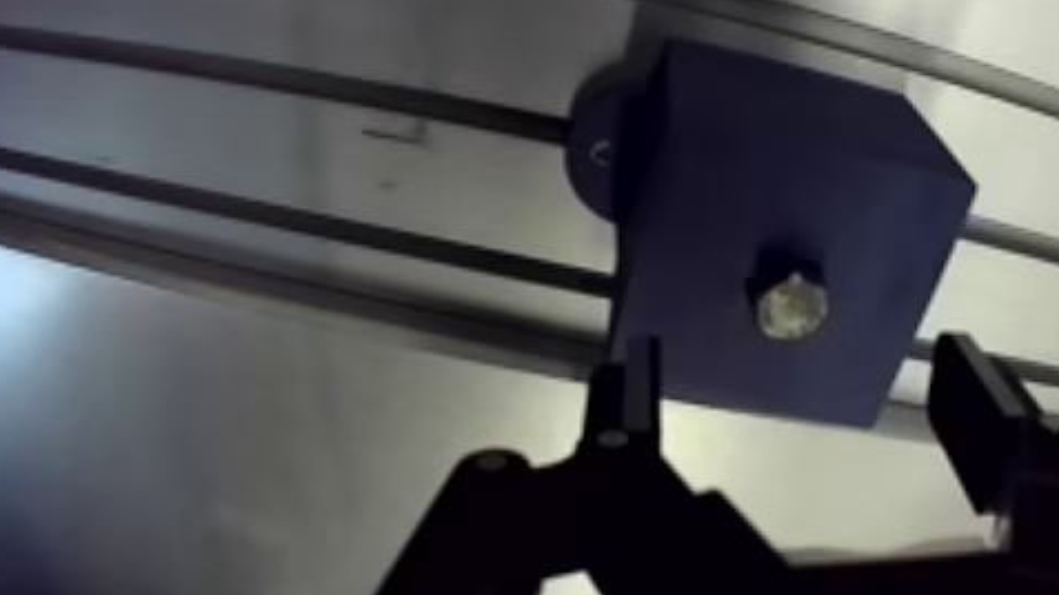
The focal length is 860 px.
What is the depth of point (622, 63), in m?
0.245
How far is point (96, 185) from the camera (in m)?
0.268
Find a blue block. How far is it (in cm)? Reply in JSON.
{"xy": [780, 229], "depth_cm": 19.3}
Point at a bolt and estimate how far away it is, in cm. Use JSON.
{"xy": [791, 303], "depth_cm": 19.3}
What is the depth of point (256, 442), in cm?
31.0
